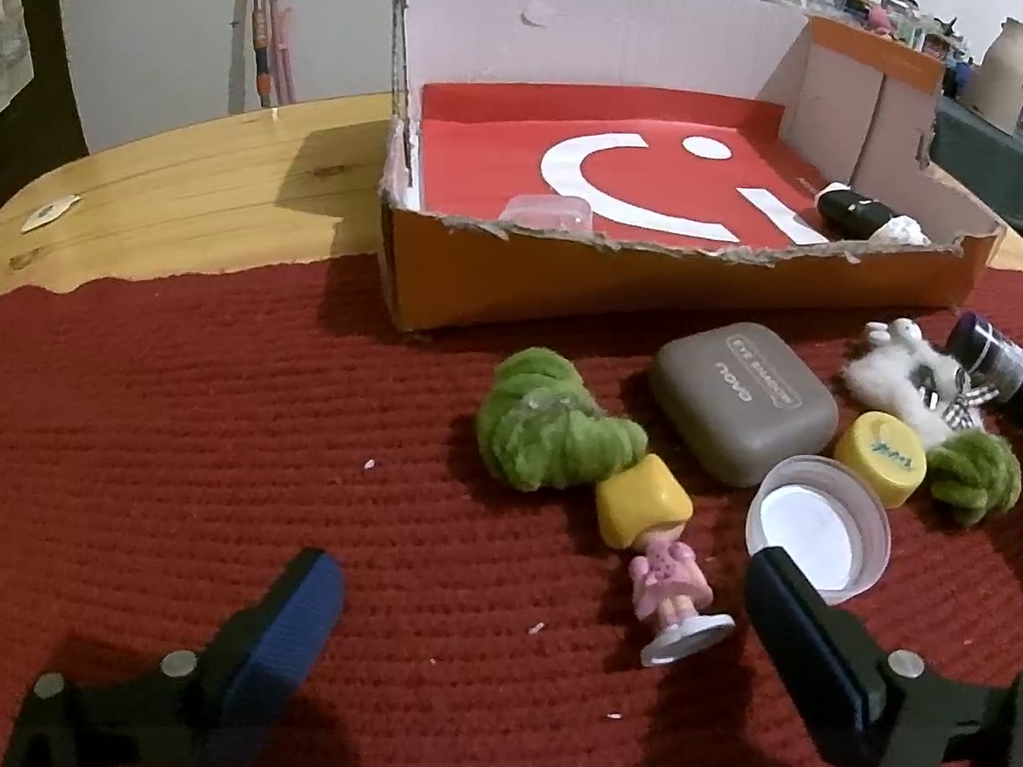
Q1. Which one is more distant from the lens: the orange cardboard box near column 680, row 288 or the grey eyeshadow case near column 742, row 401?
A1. Looks like the orange cardboard box.

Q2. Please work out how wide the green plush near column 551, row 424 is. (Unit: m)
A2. Something like 0.036 m.

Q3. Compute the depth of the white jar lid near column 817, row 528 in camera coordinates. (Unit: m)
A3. Roughly 0.132 m.

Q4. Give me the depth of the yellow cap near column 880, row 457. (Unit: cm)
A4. Depth: 13.6 cm.

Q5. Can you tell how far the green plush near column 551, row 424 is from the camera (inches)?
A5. Estimated at 4.8 in.

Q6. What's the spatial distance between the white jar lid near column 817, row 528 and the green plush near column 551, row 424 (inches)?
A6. Around 3.2 in, point to point.

